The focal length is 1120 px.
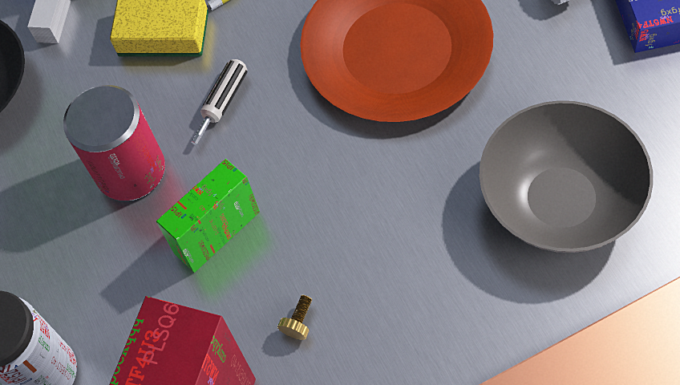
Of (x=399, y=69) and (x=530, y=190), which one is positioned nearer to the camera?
(x=530, y=190)

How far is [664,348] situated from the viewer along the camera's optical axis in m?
1.00

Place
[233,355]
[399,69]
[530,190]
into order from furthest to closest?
[399,69] > [530,190] > [233,355]

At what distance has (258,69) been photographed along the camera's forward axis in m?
1.20

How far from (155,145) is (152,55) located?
0.14 metres

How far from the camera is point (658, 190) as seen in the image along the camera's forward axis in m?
1.09

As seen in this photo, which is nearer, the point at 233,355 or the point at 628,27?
the point at 233,355

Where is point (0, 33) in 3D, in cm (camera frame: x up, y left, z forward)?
(17.5, 37.3, 123.3)

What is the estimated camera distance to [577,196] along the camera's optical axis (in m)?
1.09

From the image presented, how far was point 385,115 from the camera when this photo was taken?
1139 mm

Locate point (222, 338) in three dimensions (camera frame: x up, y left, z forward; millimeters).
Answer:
(-118, 96, 913)

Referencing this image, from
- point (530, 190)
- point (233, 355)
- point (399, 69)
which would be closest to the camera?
point (233, 355)

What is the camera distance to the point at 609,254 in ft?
3.49

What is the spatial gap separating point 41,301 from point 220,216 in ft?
0.66

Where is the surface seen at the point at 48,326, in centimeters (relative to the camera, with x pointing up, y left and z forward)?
(-11.9, 26.0, 100.3)

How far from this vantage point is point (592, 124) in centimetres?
109.0

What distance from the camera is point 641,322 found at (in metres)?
1.02

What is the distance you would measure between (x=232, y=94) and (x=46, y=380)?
35.3cm

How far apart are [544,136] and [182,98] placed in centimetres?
38.2

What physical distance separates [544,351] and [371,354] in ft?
0.52

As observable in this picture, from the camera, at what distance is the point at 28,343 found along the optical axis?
0.95 m

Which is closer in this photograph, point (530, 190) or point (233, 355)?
point (233, 355)

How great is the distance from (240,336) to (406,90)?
310mm
